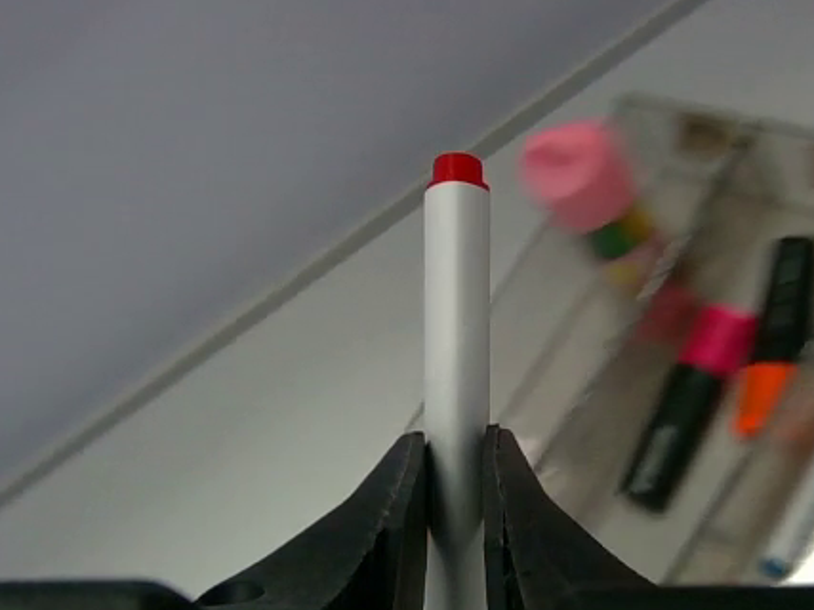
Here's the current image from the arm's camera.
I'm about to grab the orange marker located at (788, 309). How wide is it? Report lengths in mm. 22 mm
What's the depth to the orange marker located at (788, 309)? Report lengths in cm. 35.3 cm
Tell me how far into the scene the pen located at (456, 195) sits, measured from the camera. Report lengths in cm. 15.0 cm
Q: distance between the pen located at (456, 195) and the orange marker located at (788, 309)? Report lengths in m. 0.252 m
